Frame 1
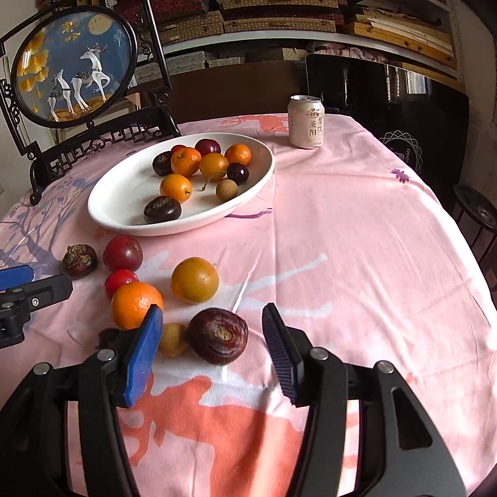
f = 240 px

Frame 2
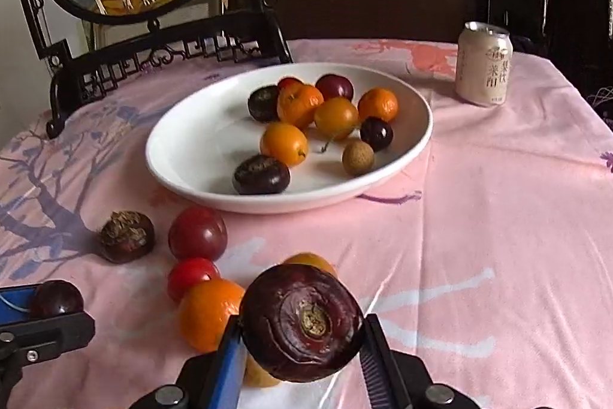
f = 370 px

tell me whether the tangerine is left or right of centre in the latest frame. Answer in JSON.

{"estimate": "left"}

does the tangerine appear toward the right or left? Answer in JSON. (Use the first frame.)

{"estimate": "left"}

